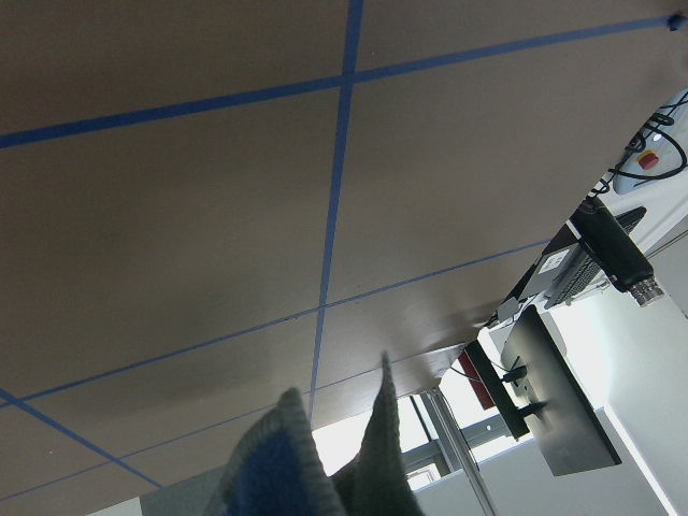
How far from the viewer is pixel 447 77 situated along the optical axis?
1.348ft

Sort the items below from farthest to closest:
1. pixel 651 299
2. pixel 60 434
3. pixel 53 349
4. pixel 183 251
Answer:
pixel 651 299 → pixel 60 434 → pixel 53 349 → pixel 183 251

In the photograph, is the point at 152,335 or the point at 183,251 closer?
the point at 183,251

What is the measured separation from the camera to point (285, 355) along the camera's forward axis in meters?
0.808

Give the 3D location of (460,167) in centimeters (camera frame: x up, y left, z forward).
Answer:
(9.9, -12.3, 53.1)

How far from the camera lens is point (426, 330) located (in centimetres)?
98.4

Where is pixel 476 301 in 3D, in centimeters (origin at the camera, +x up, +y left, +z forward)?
(-7.7, -25.0, 94.5)

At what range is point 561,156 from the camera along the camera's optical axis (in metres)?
0.594

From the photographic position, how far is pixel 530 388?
1152 millimetres

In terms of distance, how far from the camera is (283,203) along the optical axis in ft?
1.542

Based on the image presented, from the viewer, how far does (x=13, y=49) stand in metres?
0.268

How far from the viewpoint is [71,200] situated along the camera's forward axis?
0.371 m

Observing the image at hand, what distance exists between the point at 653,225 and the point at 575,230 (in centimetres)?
43.2

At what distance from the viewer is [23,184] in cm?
34.3

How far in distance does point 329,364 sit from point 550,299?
82.9cm

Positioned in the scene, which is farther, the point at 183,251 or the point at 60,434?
the point at 60,434

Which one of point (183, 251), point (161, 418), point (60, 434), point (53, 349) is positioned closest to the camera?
point (183, 251)

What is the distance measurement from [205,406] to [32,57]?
709 millimetres

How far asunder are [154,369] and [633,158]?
0.832 meters

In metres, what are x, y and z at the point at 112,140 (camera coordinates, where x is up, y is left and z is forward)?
(0.082, 0.158, 0.340)

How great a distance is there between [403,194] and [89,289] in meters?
0.325

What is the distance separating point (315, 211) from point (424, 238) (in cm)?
19.3

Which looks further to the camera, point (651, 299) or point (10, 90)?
point (651, 299)
